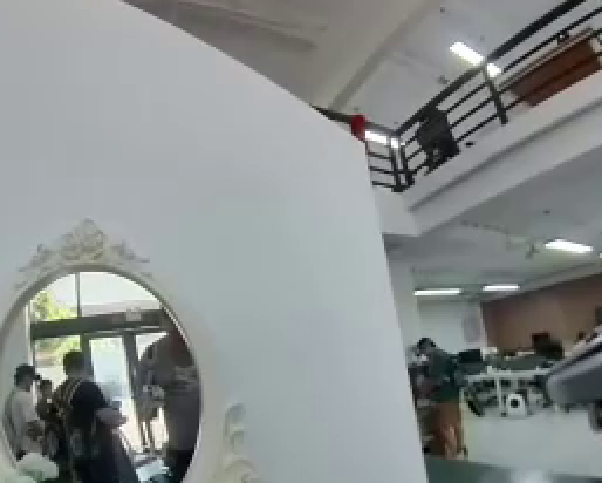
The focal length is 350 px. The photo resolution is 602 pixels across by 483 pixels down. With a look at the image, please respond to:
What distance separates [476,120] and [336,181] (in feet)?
10.006

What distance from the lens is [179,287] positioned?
2.902ft

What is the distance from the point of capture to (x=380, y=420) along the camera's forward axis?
101.5cm

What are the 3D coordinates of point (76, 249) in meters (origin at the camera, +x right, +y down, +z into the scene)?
(-0.514, -0.004, 0.784)

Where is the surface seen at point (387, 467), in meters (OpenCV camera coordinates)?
(0.265, 0.725, 0.953)

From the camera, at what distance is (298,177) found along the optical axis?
1.231 meters

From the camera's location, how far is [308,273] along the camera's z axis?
1.100 m

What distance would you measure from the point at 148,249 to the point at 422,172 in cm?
378.7

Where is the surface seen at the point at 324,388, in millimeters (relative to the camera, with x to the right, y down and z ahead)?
(60, 424, 968)

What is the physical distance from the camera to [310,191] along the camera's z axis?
123.4 centimetres

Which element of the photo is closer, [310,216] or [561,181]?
[310,216]

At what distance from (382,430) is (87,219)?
3.388ft

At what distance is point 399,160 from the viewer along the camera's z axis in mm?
4293

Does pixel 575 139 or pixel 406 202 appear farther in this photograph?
pixel 406 202

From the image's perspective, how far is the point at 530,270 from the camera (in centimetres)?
480.7

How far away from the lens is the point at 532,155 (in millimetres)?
2808

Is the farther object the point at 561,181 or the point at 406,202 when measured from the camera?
the point at 406,202

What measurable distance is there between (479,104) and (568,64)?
1.010 metres

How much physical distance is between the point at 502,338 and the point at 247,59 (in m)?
5.688

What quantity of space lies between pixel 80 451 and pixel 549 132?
3.601 m

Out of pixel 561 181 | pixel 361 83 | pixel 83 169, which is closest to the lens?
pixel 83 169

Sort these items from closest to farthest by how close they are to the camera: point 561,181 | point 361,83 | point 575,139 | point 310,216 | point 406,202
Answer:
1. point 310,216
2. point 575,139
3. point 561,181
4. point 406,202
5. point 361,83

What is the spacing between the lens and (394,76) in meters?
4.753
